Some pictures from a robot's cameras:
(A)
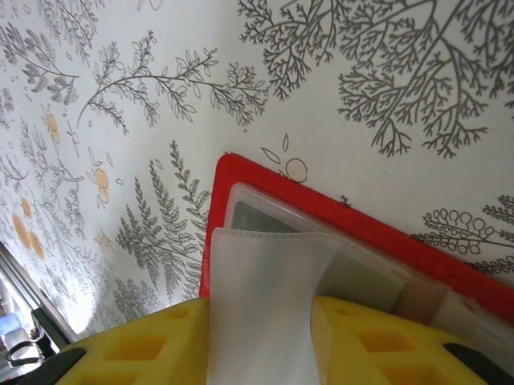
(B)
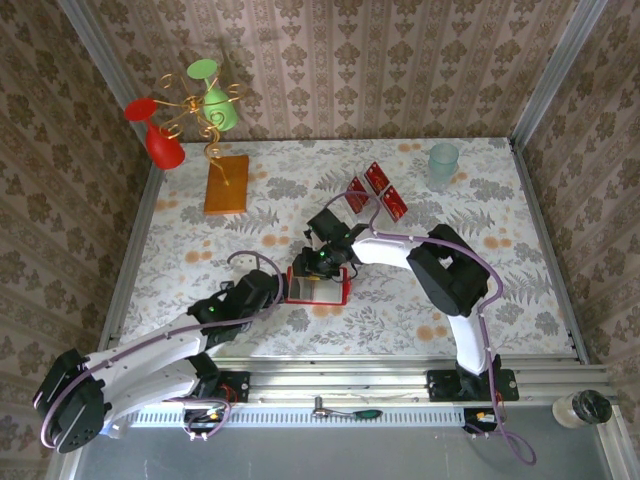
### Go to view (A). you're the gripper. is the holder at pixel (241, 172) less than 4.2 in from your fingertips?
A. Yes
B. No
A

